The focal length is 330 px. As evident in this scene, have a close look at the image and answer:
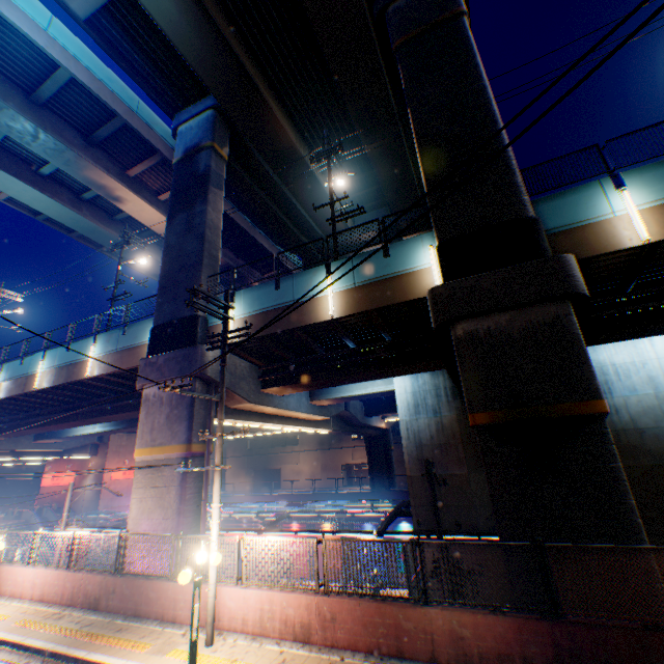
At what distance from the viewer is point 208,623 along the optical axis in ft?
27.7

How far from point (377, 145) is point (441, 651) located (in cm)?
2548

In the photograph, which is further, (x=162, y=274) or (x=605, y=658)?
(x=162, y=274)

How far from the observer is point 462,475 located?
1739 cm

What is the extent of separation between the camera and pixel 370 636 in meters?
7.49

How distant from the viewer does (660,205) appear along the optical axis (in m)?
9.68

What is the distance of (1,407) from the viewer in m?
25.1

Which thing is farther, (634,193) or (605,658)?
(634,193)

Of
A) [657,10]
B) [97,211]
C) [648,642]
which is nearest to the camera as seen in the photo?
[657,10]

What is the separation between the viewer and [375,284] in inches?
506

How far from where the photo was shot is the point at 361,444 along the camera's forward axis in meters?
52.8

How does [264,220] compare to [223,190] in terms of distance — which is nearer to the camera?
[223,190]

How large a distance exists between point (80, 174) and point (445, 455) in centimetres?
2916

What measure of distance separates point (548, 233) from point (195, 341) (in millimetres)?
14372

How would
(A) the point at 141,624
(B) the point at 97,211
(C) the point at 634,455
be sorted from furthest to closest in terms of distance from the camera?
(B) the point at 97,211 → (C) the point at 634,455 → (A) the point at 141,624

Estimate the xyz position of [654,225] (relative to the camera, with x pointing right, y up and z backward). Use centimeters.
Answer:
(932, 308, -960)

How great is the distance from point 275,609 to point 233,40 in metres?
24.4

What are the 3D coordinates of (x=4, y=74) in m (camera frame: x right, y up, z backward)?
(-17.69, 13.93, -17.94)

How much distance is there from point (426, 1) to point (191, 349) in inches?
756

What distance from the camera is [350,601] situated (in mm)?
7875

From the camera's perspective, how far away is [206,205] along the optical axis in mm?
17938

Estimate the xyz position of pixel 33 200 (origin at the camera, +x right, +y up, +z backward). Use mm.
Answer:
(-21689, 9543, -24141)

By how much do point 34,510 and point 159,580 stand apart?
39540mm
